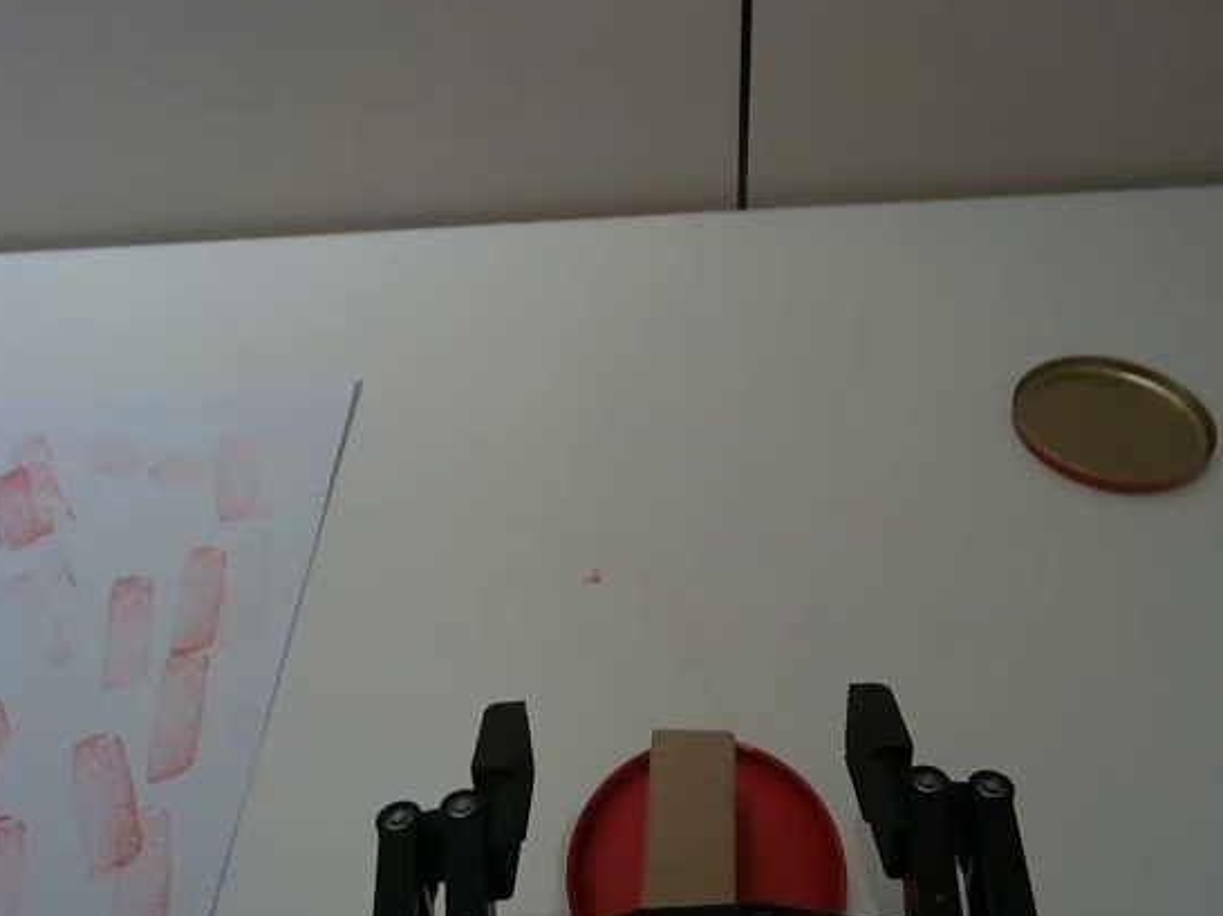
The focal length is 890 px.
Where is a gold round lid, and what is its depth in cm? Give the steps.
Location: (1114, 424)
Edge pixels: (1014, 400), (1216, 450)
Size in the image = sqrt((1216 - 1014)**2 + (450 - 400)**2) = 208 px
True size ~ 6.7 cm
Depth = focal length * true size / size in the image = 890 * 6.7 / 208 = 28.7 cm
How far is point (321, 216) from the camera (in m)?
0.393
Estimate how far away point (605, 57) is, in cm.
34.8
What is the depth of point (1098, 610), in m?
0.262
